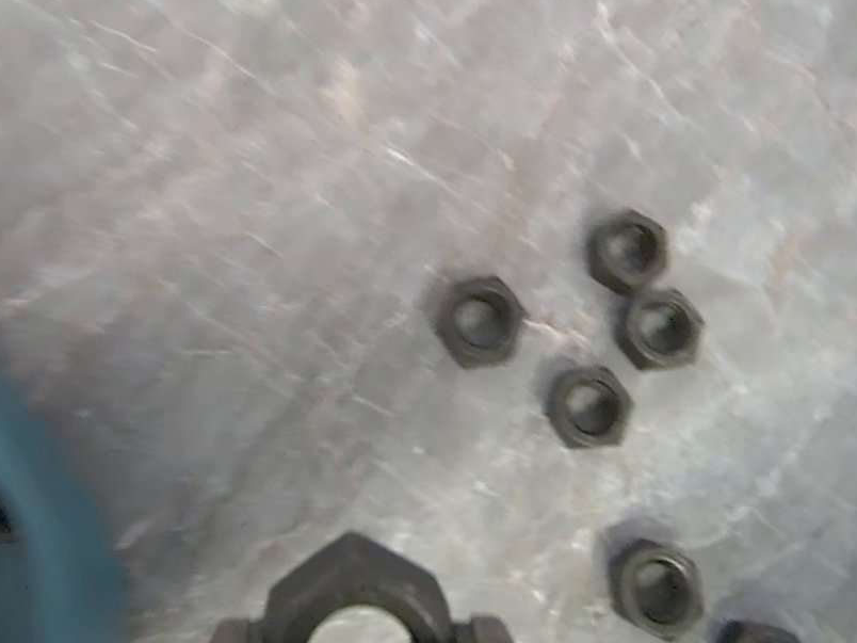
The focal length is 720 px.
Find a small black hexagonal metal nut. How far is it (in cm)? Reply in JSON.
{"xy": [658, 594], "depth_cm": 19.4}
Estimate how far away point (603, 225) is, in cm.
21.7
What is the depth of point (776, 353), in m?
0.214
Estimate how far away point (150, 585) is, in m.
0.209
